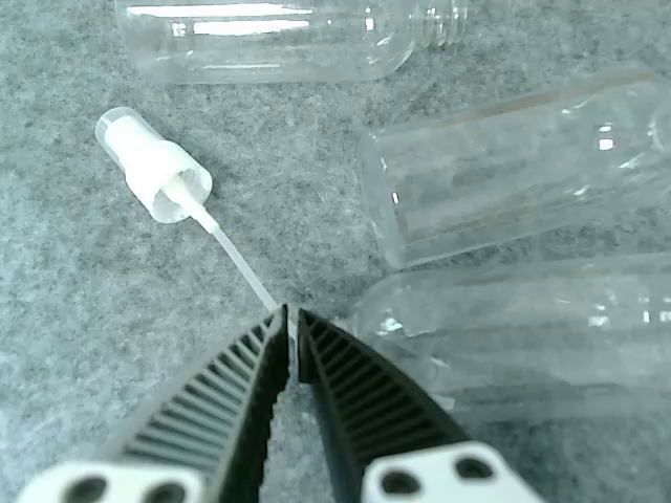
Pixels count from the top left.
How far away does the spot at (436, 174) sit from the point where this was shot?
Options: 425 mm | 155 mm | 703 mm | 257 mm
155 mm

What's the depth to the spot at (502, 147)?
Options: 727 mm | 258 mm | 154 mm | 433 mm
154 mm

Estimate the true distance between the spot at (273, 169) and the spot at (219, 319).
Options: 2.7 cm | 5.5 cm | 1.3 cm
5.5 cm

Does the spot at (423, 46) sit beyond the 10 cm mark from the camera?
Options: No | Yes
Yes

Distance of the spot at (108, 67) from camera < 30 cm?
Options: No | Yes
Yes

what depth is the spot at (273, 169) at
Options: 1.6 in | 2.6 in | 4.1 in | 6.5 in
6.5 in

